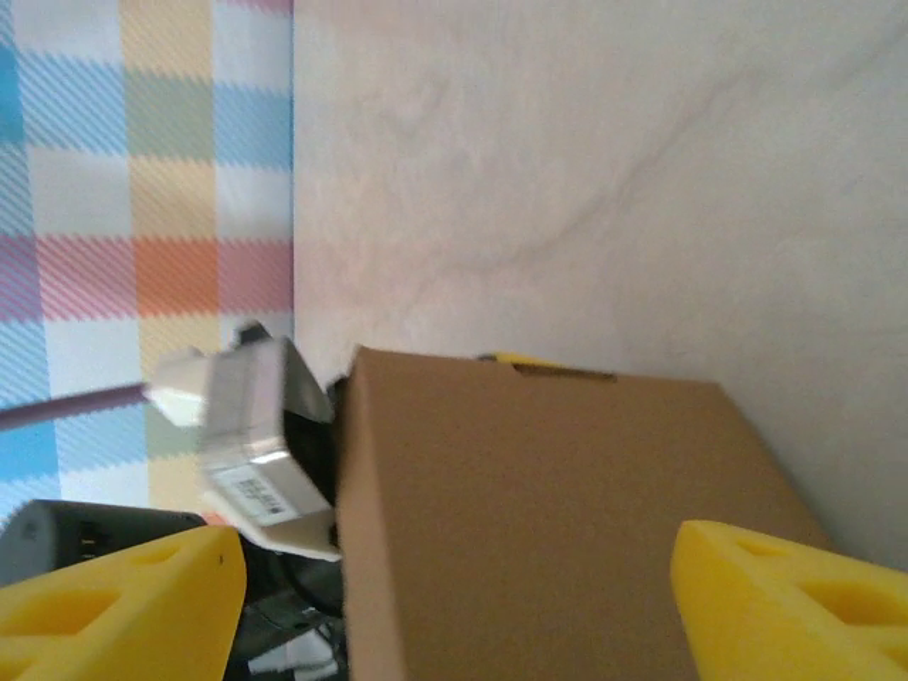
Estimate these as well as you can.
The lateral correction needed for the box at [515, 500] is to the right.
With respect to the gripper tips, the lateral displacement of the white tag at [247, 488] is 0.055 m left.
The axial distance from the jaws to the box at [515, 500] is 0.037 m.
Only counting the approach direction, the white tag at [247, 488] is forward of the fingertip plane by 0.048 m.
